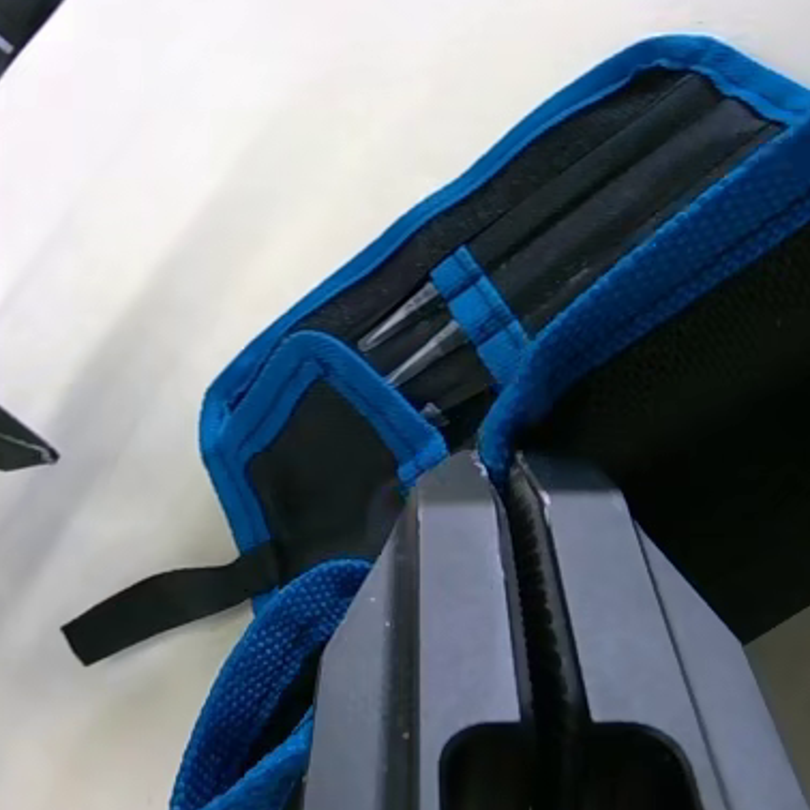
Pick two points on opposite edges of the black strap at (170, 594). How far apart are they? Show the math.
Real span ≈ 1.6 cm
Edge pixels: (161, 572), (182, 624)
Span in pixels = √((182 - 161)² + (624 - 572)²) = 56 px
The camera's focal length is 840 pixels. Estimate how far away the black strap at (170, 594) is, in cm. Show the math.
Depth = focal length · real span / span in pixels = 840 · 1.6 / 56 = 24.0 cm
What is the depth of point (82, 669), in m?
0.24
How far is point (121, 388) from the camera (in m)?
0.30
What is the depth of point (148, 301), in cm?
31.8
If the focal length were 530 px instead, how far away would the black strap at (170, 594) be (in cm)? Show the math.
Depth = focal length · real span / span in pixels = 530 · 1.6 / 56 = 15.1 cm
